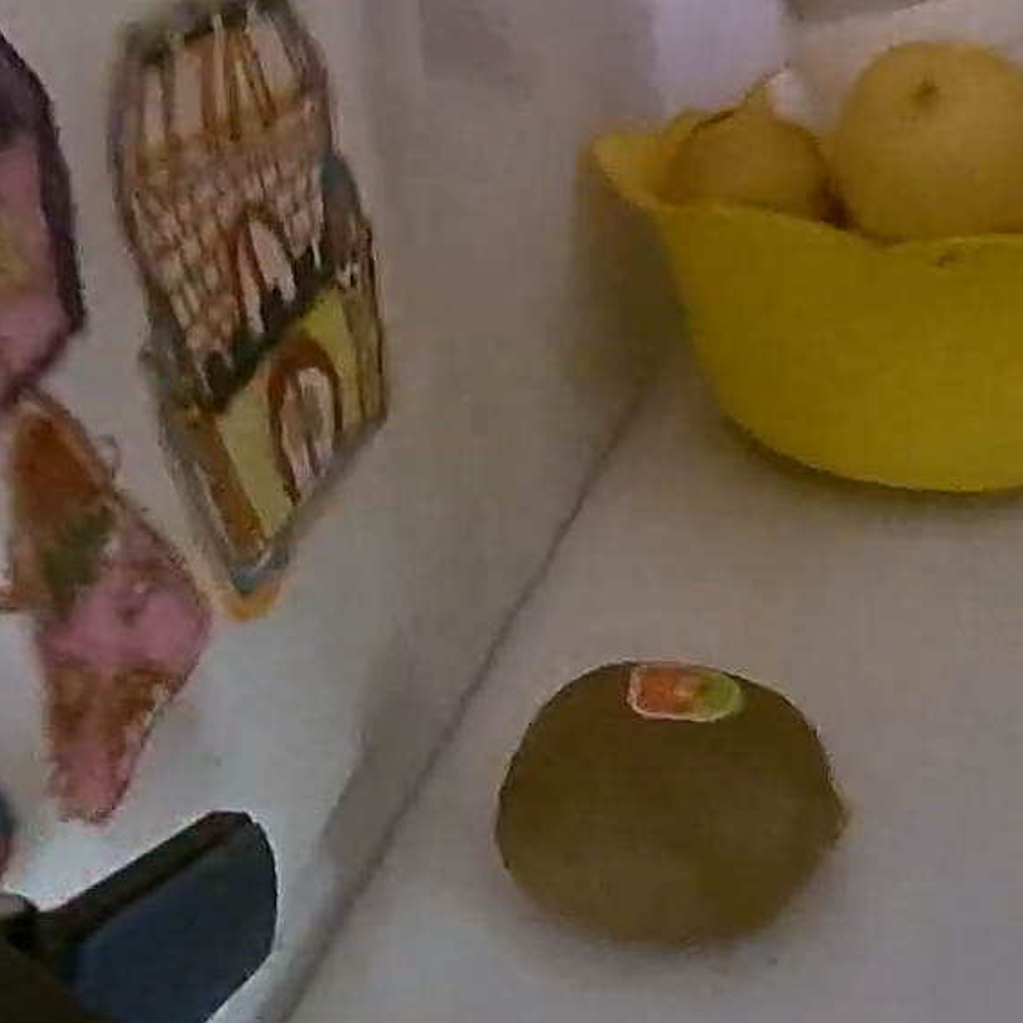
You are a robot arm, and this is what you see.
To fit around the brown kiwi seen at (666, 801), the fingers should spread 66mm.
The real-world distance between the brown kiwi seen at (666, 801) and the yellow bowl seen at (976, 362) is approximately 163mm.
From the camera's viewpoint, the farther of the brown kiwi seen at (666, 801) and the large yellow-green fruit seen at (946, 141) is the large yellow-green fruit.
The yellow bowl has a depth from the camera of 348mm.
